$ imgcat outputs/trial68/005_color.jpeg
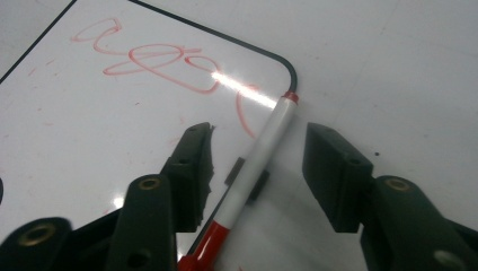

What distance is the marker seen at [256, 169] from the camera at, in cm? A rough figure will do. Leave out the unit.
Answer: 13
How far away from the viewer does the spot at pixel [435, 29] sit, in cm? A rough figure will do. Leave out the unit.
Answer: 14
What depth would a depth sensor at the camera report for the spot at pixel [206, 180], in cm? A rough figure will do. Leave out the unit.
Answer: 9
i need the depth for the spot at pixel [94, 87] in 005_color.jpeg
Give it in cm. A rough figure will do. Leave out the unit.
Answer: 17
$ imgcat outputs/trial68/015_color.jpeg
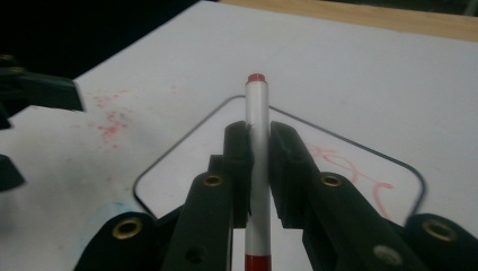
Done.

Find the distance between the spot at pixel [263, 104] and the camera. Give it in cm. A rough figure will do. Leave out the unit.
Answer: 9
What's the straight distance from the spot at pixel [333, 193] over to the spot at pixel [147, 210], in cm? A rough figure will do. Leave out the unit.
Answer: 19
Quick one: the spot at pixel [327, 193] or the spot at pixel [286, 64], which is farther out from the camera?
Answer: spot at pixel [286, 64]
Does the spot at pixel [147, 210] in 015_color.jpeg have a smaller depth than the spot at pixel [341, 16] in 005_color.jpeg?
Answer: Nope.
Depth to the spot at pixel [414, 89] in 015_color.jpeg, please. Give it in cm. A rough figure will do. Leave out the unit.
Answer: 25
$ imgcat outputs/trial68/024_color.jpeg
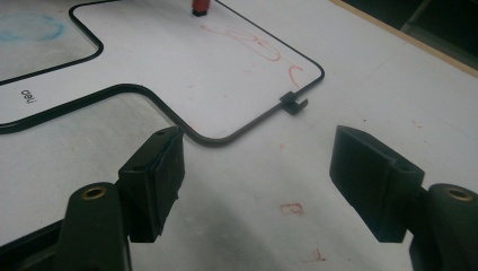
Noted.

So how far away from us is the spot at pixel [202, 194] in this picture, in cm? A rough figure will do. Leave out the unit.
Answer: 14
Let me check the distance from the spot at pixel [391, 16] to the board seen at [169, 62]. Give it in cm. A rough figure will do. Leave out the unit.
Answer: 169
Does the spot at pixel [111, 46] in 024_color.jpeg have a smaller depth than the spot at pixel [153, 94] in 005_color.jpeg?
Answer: Nope.
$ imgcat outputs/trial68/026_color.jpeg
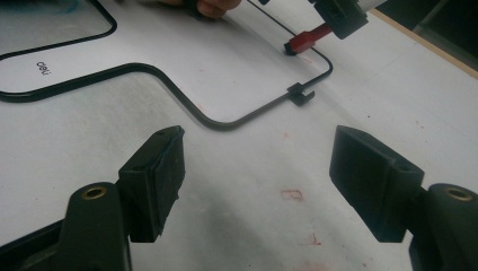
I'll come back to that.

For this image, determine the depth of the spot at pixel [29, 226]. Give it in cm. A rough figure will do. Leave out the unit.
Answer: 11
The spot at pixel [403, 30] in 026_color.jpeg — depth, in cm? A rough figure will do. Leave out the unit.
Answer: 42
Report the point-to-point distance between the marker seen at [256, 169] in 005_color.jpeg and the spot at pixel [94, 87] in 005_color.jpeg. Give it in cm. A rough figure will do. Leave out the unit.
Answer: 13
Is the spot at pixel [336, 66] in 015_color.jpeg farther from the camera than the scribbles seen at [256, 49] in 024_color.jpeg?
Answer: Yep.
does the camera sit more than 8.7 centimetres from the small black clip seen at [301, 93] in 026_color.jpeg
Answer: Yep.
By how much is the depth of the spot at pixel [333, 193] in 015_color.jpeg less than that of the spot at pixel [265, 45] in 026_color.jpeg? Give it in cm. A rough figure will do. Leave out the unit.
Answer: 17
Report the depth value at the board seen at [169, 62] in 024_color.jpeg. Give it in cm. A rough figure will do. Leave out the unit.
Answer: 20
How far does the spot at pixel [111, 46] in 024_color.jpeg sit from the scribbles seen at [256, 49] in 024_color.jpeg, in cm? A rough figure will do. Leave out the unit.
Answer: 13
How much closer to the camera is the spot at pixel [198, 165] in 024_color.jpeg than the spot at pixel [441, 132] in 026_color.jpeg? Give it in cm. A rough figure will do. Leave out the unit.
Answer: 8
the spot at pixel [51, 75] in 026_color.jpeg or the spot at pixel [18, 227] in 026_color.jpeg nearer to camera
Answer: spot at pixel [18, 227] in 026_color.jpeg
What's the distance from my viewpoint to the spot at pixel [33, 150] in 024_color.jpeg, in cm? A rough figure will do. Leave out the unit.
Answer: 13
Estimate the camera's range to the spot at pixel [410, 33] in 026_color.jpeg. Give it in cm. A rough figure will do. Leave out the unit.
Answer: 42
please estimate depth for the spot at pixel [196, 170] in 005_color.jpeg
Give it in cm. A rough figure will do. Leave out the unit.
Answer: 8
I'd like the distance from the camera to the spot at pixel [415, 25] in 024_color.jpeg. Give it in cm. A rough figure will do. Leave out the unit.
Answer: 138
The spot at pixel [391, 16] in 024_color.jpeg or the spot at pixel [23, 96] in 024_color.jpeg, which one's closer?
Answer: spot at pixel [23, 96] in 024_color.jpeg
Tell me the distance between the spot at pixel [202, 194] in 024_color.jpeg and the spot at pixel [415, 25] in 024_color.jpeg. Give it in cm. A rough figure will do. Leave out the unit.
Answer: 174
